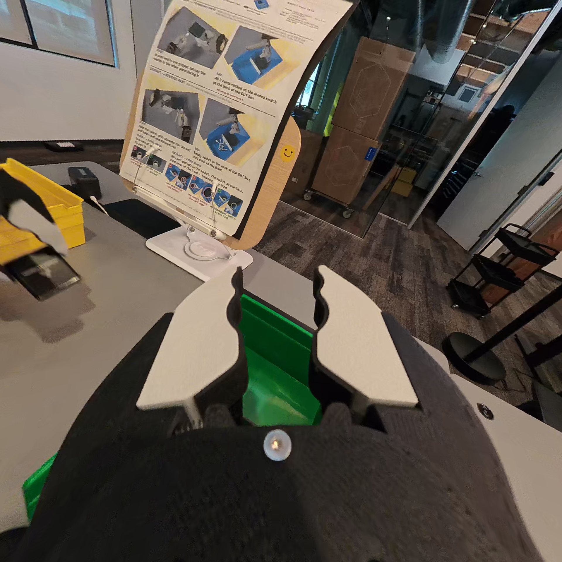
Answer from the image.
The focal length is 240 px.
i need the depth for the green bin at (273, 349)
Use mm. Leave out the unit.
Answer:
401
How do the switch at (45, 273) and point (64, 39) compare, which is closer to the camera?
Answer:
switch at (45, 273)
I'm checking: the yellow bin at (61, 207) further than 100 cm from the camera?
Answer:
No
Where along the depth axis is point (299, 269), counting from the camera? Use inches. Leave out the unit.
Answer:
76.8
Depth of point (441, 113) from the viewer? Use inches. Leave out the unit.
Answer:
121.9
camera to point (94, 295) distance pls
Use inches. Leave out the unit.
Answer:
16.6
